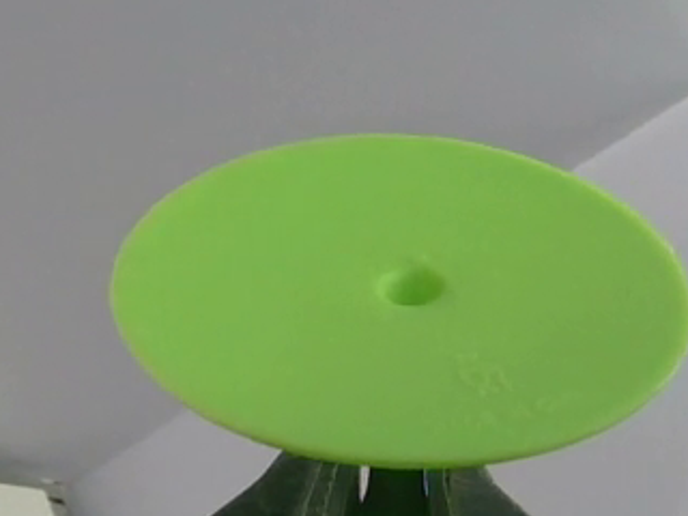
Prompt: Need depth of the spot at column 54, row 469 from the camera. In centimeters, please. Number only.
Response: 104.7

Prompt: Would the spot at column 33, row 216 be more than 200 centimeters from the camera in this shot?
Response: No

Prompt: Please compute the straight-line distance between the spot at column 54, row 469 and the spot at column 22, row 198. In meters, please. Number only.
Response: 0.511

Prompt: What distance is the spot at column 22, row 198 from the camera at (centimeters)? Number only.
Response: 65.1

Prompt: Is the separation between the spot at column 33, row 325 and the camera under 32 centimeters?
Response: No

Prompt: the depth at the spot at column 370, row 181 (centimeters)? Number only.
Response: 13.1

